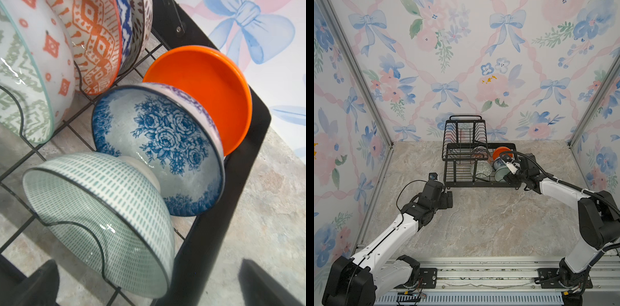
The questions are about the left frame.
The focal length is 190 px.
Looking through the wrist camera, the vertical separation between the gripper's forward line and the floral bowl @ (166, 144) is 0.5 inches up.
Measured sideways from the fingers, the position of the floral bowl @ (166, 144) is 0.5 inches right.
